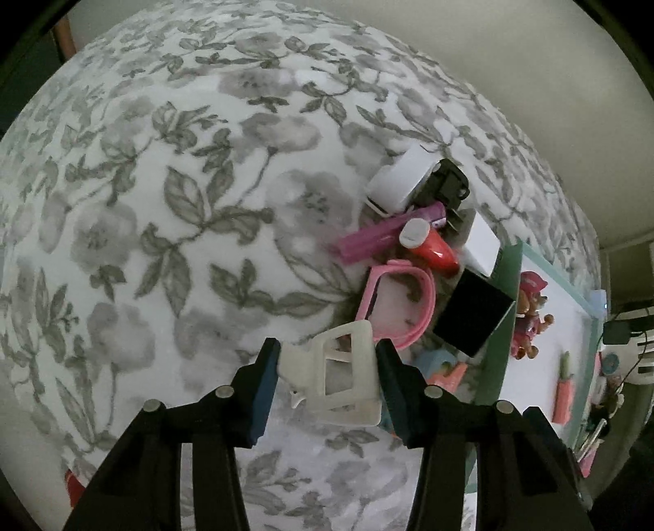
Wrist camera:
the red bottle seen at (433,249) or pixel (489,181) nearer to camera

red bottle seen at (433,249)

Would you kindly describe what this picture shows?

A black gripper holds a cream plastic piece above a grey-and-white floral cloth, with a cluster of small colourful objects and a green-edged tray with a white base to the right.

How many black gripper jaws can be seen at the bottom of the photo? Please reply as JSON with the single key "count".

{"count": 2}

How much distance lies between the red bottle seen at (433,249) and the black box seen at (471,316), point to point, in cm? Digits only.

5.0

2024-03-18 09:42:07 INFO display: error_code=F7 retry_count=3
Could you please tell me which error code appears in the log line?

The error code in the log line is F7.

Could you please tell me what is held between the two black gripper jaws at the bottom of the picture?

It is a cream-coloured plastic piece with rectangular openings in it.

